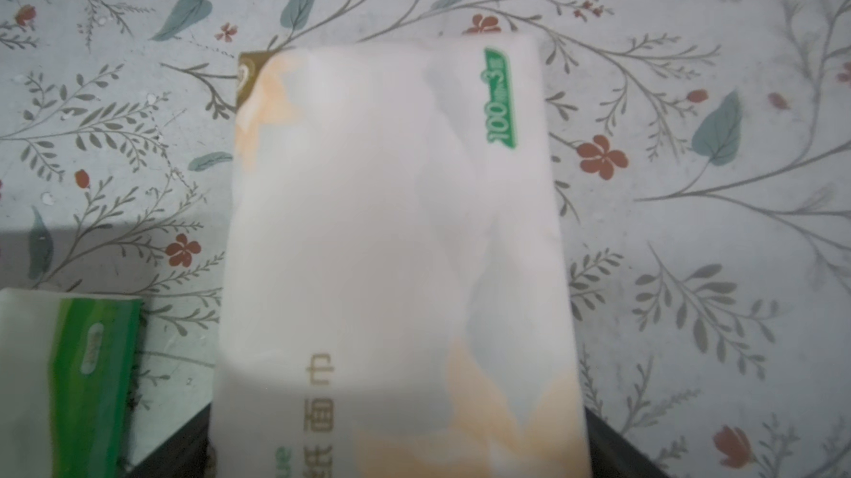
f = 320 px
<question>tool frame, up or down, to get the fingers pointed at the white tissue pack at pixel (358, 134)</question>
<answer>up</answer>
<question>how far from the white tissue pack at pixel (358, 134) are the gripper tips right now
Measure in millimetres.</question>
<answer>about 76 millimeters</answer>
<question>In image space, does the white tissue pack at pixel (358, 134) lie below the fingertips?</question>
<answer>no</answer>
